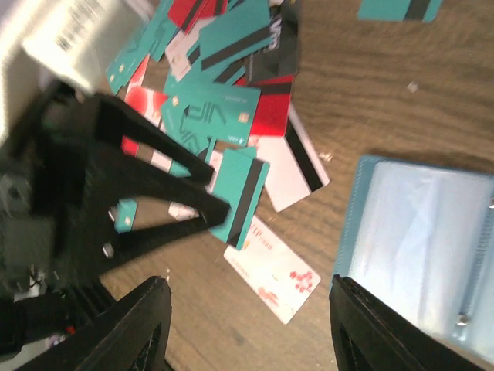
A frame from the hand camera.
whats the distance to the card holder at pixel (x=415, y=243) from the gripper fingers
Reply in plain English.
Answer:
The straight-line distance between the gripper tips and the card holder at pixel (x=415, y=243) is 5.3 inches.
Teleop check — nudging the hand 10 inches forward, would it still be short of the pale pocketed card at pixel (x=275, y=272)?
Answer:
no
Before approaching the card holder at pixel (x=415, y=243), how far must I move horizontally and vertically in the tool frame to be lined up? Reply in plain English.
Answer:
To center the card holder at pixel (x=415, y=243) on the tool axis, the gripper moves 4.0 inches right and 1.5 inches down.
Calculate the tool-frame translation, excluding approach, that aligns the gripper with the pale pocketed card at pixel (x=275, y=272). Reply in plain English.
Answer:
To center the pale pocketed card at pixel (x=275, y=272) on the tool axis, the gripper moves 0.9 inches right and 4.1 inches down.
